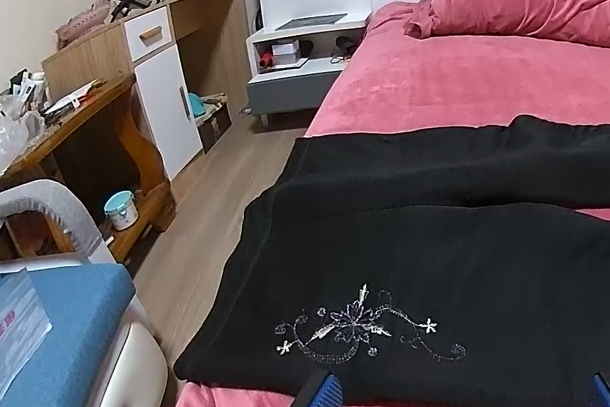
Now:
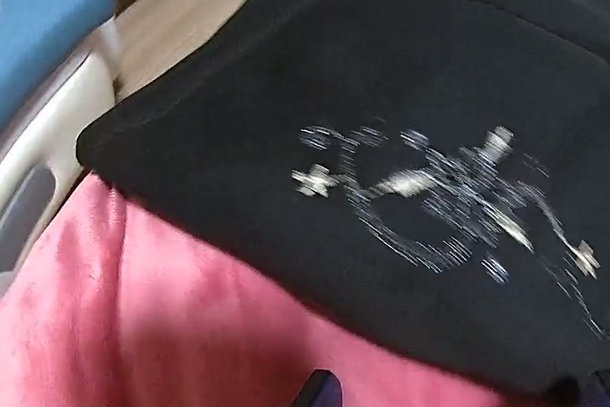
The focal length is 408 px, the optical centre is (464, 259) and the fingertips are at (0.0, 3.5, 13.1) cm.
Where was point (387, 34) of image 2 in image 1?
[294, 262]
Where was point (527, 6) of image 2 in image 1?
[364, 200]
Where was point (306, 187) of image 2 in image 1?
[282, 351]
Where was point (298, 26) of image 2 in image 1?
[253, 278]
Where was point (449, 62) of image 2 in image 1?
[324, 264]
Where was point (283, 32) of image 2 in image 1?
[247, 285]
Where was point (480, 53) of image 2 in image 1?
[338, 251]
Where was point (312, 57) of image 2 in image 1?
[264, 291]
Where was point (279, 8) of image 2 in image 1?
[244, 269]
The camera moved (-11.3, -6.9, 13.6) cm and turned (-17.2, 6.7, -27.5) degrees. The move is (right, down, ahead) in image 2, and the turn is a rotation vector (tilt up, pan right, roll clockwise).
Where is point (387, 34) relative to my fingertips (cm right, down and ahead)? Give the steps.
Match in image 1: (294, 262)
Lens distortion: too large to triangulate
Estimated depth ≈ 15.3 cm
Right of the camera ≈ -3.3 cm
Down from the camera ≈ -9.6 cm
Offset = (right, down, depth) − fingertips = (-3.3, -9.6, 15.3) − (0.0, 3.5, 13.1) = (-3.3, -13.1, 2.2) cm
If I closed now, would that point be between the fingertips? no
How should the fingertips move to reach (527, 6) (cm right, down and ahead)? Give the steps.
Match in image 1: (364, 200)
Lens distortion: too large to triangulate
Estimated depth ≈ 19.7 cm
Right of the camera ≈ 3.6 cm
Down from the camera ≈ -14.3 cm
Offset = (right, down, depth) − fingertips = (3.6, -14.3, 19.7) − (0.0, 3.5, 13.1) = (3.6, -17.8, 6.6) cm
If I closed now, would that point be between the fingertips? no
